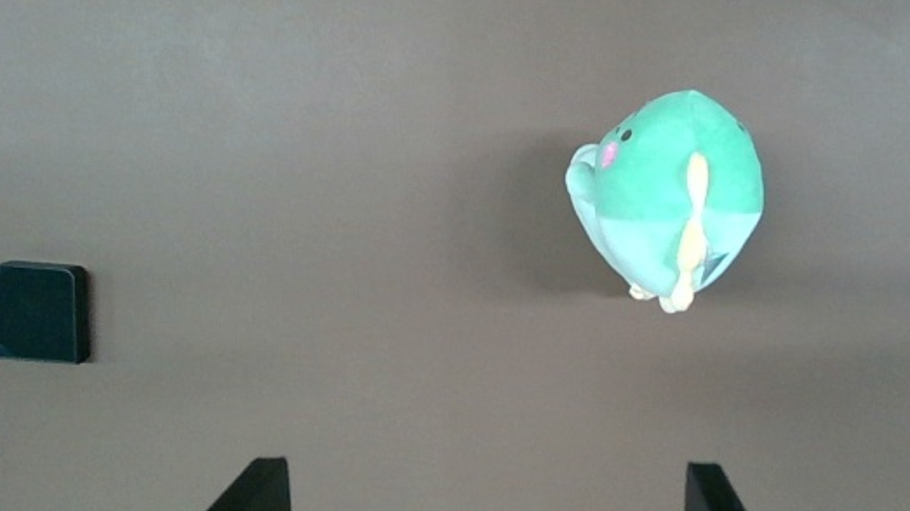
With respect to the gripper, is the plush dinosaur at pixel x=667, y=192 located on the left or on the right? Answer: Right!
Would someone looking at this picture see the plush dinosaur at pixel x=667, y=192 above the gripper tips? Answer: Yes.
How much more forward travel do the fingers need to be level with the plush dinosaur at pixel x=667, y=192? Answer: Roughly 22.7 cm.
